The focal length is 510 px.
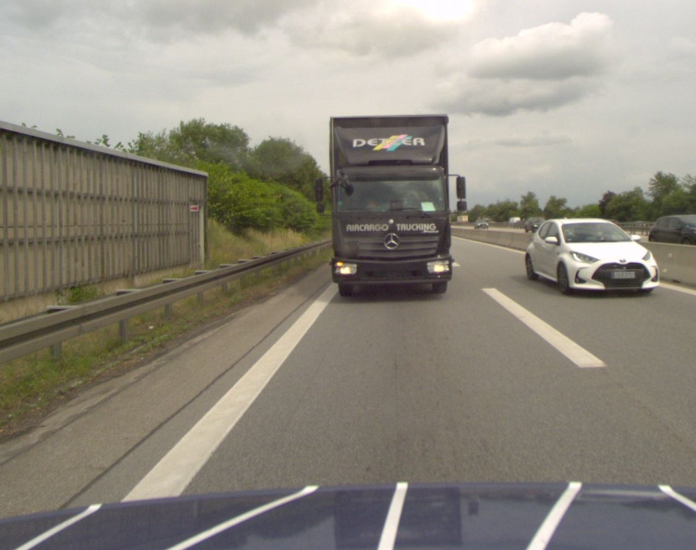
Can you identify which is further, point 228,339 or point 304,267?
point 304,267

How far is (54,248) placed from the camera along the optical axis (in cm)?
882

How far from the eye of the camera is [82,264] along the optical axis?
9747 millimetres

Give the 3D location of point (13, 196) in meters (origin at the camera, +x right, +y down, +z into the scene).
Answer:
(-4.82, -1.19, 8.01)

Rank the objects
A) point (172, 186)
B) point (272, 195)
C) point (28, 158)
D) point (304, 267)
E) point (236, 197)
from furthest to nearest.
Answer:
point (272, 195), point (236, 197), point (304, 267), point (172, 186), point (28, 158)

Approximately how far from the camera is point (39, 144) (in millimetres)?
8214

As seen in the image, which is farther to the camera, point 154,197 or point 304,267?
point 304,267

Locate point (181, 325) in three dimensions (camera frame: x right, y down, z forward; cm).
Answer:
(-256, 77, 854)

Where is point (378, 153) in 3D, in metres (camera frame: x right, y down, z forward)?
(0.63, -2.39, 9.82)

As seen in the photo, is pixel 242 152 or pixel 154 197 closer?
pixel 154 197

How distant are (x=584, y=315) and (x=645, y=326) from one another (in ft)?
3.47

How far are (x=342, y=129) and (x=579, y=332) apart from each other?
6606mm

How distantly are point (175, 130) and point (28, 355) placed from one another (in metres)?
35.5

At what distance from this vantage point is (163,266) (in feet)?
42.2

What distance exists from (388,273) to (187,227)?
22.7ft

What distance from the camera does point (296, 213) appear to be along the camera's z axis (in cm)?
4316

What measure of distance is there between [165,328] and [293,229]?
107 feet

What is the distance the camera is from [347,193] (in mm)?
10917

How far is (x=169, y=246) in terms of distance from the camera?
1304cm

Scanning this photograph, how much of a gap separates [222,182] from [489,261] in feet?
40.1

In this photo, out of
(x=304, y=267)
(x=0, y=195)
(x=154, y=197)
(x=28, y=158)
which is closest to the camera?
(x=0, y=195)

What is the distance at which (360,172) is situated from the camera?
32.1 ft

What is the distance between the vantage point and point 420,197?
10439 millimetres
